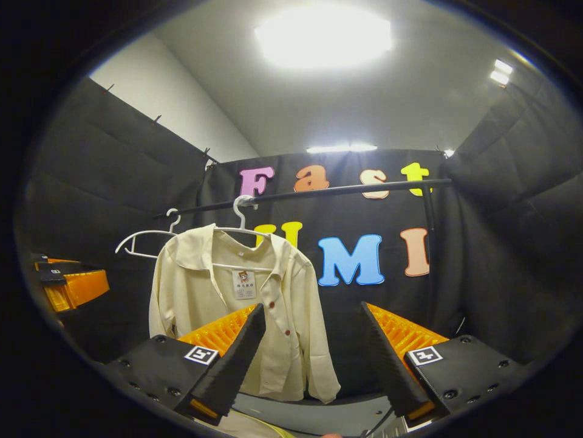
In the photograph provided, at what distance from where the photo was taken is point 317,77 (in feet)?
5.93

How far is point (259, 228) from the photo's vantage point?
1149mm

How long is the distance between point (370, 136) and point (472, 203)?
252.2cm

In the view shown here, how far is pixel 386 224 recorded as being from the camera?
3.169 ft

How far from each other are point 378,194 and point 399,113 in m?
2.12

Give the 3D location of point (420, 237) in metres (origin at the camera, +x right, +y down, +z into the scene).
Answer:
(0.693, 0.112, 0.877)

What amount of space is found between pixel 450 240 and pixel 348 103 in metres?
2.41

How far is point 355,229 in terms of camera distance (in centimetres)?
99.9

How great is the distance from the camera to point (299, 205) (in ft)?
3.79

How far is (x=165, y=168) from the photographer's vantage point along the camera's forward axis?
1.09m

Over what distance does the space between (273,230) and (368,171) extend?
733mm

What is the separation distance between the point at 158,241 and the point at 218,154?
2.06m

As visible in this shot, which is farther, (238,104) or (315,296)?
(238,104)

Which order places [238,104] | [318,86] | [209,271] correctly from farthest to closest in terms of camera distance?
[238,104]
[318,86]
[209,271]

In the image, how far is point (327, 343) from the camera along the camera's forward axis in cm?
42.8

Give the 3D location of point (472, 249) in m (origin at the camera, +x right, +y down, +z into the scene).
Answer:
(0.867, 0.162, 0.624)

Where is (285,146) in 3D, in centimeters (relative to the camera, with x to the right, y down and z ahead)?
(-13.4, -150.2, 335.8)

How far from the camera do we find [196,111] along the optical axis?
2.07 m

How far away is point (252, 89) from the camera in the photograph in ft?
6.87

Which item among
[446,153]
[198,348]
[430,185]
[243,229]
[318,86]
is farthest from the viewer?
[318,86]

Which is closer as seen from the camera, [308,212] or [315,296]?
[315,296]

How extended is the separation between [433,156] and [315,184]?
95.6 centimetres

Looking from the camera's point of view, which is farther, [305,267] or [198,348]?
[305,267]
